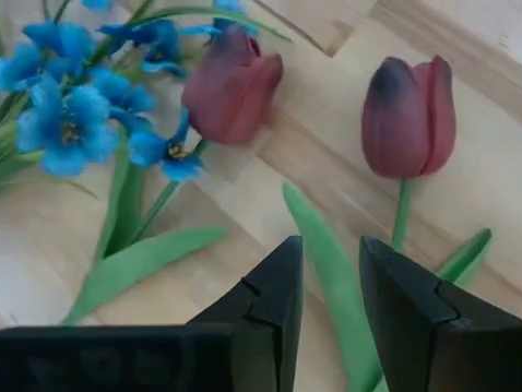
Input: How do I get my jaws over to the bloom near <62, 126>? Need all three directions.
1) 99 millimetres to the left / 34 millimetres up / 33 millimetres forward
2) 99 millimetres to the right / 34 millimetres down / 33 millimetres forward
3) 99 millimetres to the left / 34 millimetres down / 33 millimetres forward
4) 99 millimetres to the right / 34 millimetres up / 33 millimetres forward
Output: 1
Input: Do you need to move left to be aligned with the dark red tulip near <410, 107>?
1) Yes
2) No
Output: 2
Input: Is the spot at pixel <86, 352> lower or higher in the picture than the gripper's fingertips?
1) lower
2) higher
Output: 1
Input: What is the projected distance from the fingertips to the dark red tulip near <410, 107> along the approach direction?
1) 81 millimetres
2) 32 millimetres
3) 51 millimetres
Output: 2
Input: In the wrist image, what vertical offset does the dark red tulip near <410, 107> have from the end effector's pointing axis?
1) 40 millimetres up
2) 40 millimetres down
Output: 1
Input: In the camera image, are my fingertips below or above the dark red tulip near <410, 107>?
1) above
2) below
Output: 2
